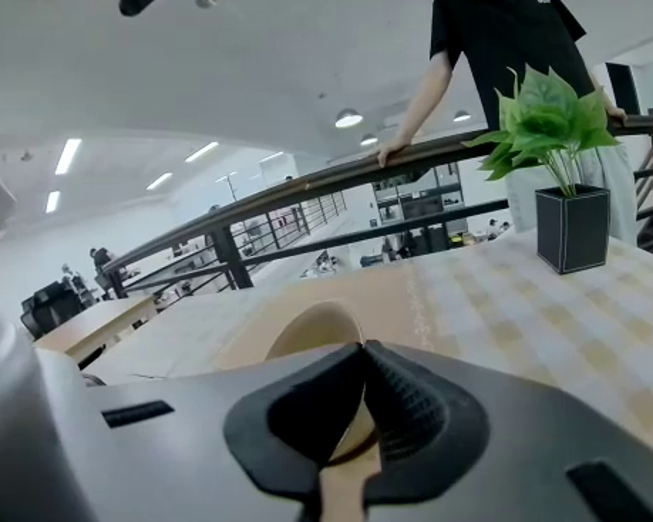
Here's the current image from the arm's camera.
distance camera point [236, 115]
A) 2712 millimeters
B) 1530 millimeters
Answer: A) 2712 millimeters
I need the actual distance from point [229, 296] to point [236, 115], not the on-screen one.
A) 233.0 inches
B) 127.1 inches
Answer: B) 127.1 inches
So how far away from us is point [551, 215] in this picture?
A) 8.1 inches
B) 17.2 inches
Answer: A) 8.1 inches
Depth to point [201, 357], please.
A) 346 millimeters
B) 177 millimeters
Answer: A) 346 millimeters
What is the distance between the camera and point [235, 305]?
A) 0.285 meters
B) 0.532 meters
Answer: B) 0.532 meters
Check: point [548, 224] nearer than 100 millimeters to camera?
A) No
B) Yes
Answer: A) No
